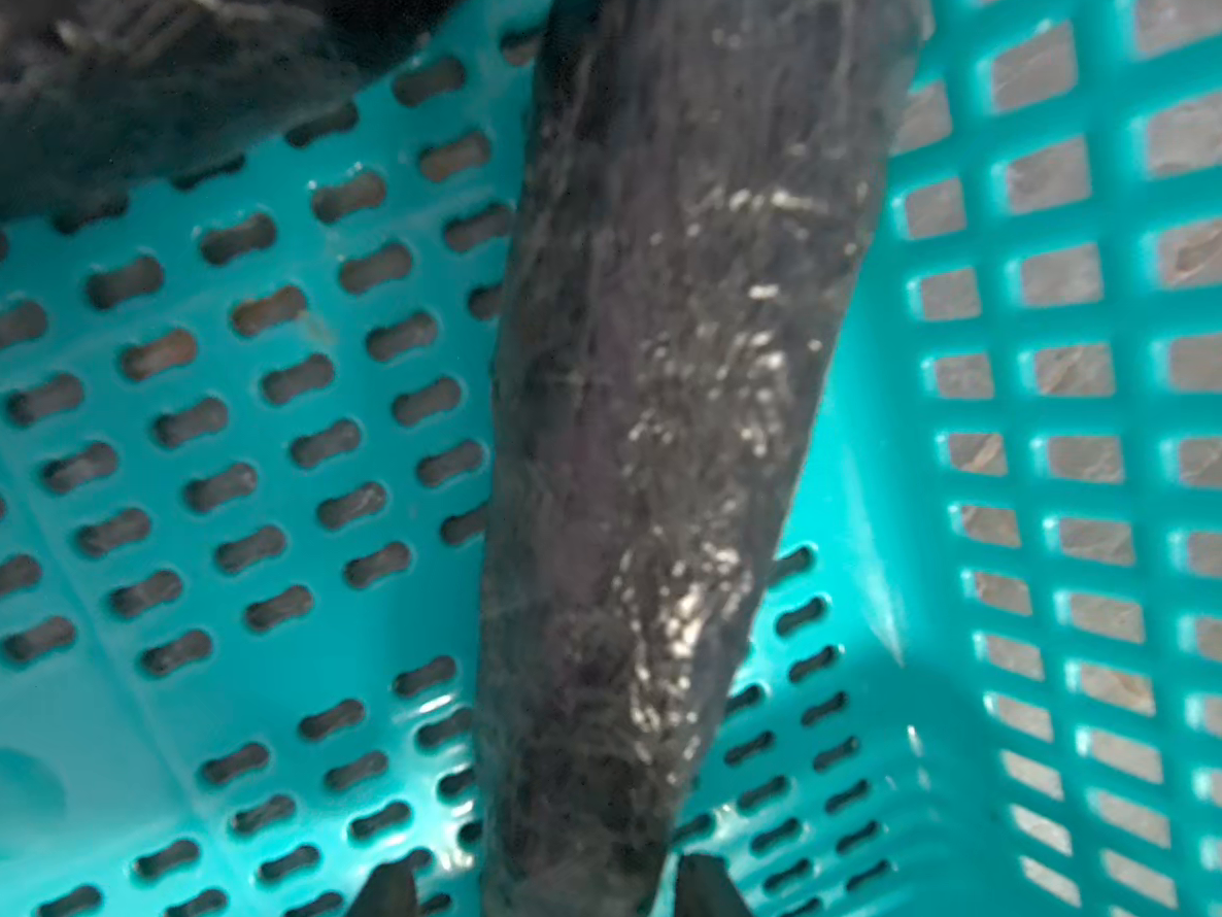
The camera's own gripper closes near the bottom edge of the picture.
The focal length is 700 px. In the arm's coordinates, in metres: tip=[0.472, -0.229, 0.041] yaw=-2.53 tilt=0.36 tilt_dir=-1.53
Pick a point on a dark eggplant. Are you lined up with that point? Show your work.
Dark eggplant: pixel (731, 43)
Where the gripper would land: (527, 911)
Offset right in the picture ≈ 0.012 m
Offset up in the picture ≈ 0.090 m
Picture right, in the arm's axes = (cos(yaw), sin(yaw)) = (cos(-2.53), sin(-2.53)) = (-0.819, -0.574)
Picture up, in the arm's axes = (-sin(yaw), cos(yaw)) = (0.574, -0.819)
Move = offset right × picture right + offset up × picture up = 0.012 × (-0.819, -0.574) + 0.090 × (0.574, -0.819) = (0.042, -0.081) m
Goal = tip + move = (0.472, -0.229) + (0.042, -0.081) = (0.514, -0.310) m
Distance to move = √(0.042² + (-0.081)²) = 0.091 m
Lined up (within 0.02 m)? 0.091 ≥ 0.02, so no
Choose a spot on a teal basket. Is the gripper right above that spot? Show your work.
Teal basket: pixel (78, 477)
Where the gripper would land: (527, 911)
Offset right in the picture ≈ -0.058 m
Offset up in the picture ≈ 0.054 m
Picture right, in the arm's axes = (cos(yaw), sin(yaw)) = (cos(-2.53), sin(-2.53)) = (-0.819, -0.574)
Picture up, in the arm's axes = (-sin(yaw), cos(yaw)) = (0.574, -0.819)
Move = offset right × picture right + offset up × picture up = -0.058 × (-0.819, -0.574) + 0.054 × (0.574, -0.819) = (0.078, -0.011) m
Goal = tip + move = (0.472, -0.229) + (0.078, -0.011) = (0.550, -0.240) m
Distance to move = √(0.078² + (-0.011)²) = 0.079 m
Lined up (within 0.02 m)? 0.079 ≥ 0.02, so no
